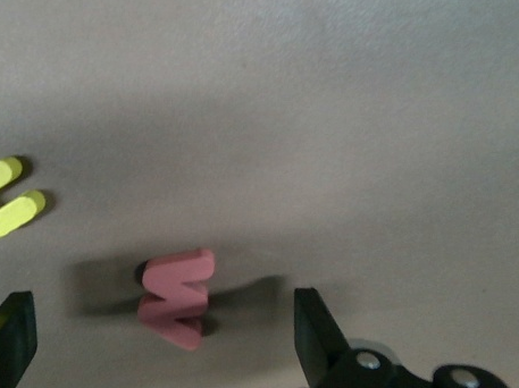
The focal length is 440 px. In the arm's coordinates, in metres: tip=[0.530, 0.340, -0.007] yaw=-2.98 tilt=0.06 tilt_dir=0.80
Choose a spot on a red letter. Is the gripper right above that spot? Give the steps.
Red letter: at (177, 296)
Spot straight below the gripper: (165, 295)
Error right in the picture ≈ 0.005 m
Error up in the picture ≈ 0.004 m
Picture right, in the arm's axes = (cos(yaw), sin(yaw)) = (cos(-2.98), sin(-2.98)) = (-0.987, -0.161)
Picture up, in the arm's axes = (-sin(yaw), cos(yaw)) = (0.161, -0.987)
Move = error right × picture right + error up × picture up = 0.005 × (-0.987, -0.161) + 0.004 × (0.161, -0.987) = (-0.004, -0.005) m
Target = tip + move = (0.530, 0.340) + (-0.004, -0.005) = (0.526, 0.335) m
Length of the move = √((-0.004)² + (-0.005)²) = 0.006 m
Lined up (within 0.02 m)? 0.006 < 0.02, so yes
